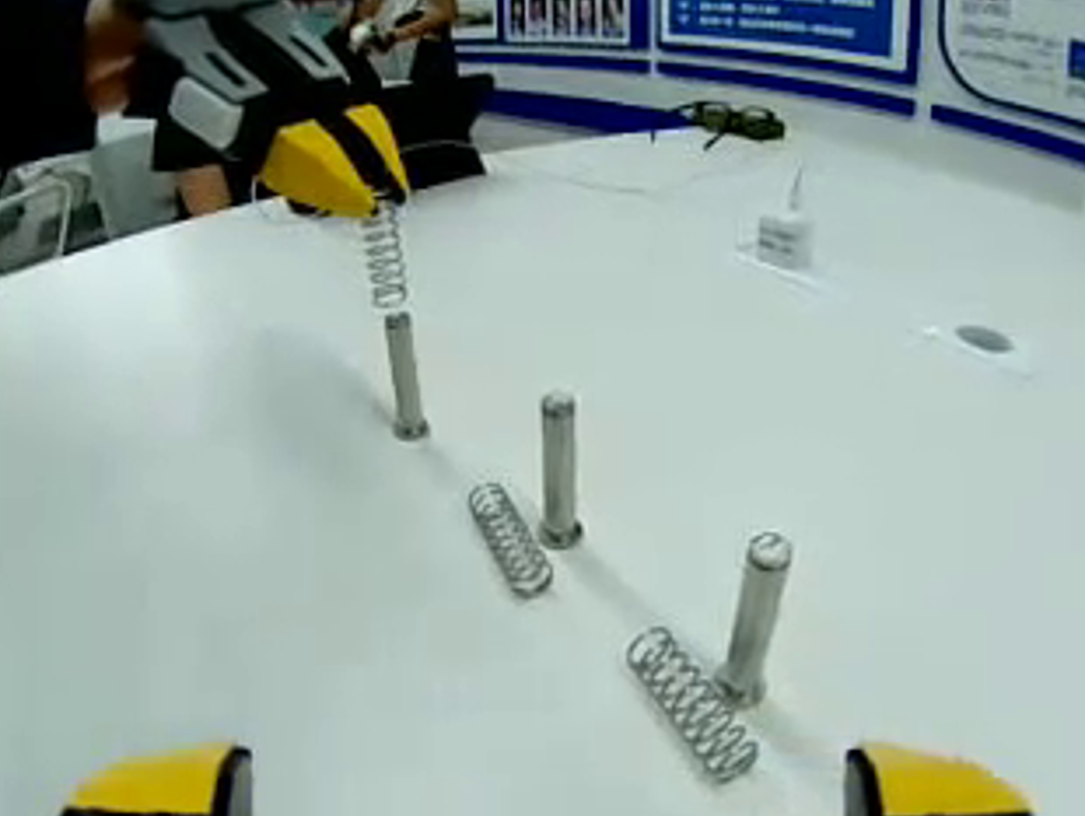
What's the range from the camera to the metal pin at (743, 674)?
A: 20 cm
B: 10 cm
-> A
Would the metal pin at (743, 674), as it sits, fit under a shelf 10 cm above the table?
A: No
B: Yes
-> B
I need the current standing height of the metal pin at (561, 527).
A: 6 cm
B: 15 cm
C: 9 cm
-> A
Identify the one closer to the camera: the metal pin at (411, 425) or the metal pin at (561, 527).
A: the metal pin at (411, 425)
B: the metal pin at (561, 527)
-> B
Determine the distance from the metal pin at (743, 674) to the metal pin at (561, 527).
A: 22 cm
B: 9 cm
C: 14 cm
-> B
